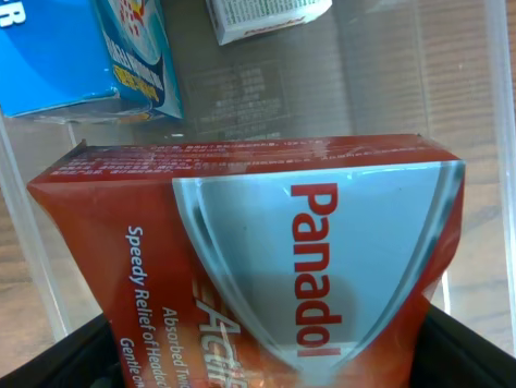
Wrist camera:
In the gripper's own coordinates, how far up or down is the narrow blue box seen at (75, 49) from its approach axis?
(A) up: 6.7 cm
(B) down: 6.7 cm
(A)
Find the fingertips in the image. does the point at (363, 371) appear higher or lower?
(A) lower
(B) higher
(A)
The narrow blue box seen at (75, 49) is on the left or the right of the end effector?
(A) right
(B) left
(B)
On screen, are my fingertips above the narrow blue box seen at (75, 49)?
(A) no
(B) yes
(A)
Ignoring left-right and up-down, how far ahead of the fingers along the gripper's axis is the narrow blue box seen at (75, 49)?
0.8 cm
